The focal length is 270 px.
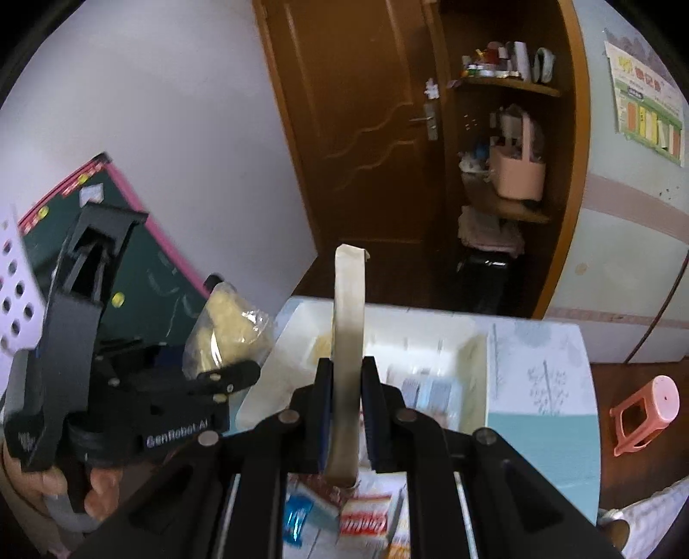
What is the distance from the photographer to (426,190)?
128.5cm

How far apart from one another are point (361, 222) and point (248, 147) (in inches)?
31.55

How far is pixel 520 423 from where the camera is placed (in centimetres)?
29.7

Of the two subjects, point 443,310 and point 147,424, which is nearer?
point 147,424

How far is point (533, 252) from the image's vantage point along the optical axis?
32.06 inches

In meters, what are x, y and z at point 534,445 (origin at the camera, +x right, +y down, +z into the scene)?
(0.277, 0.219, 0.264)

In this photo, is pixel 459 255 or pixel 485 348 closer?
pixel 485 348

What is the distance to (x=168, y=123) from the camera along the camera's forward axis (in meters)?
0.615

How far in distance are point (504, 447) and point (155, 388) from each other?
5.46 inches

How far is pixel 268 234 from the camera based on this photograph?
4.222ft

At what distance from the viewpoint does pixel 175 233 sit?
0.774 meters

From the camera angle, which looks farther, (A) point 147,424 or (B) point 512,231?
(B) point 512,231

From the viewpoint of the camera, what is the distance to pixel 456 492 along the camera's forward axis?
0.141 ft

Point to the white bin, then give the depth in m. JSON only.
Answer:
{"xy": [469, 387], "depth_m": 0.344}

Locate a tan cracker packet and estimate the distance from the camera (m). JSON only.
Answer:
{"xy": [348, 344], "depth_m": 0.113}

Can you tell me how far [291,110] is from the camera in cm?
116.1

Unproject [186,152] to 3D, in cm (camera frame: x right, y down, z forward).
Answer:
(-58.4, -52.8, 73.2)

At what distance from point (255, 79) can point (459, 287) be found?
1486mm

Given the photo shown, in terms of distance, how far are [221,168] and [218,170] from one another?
0.021 meters
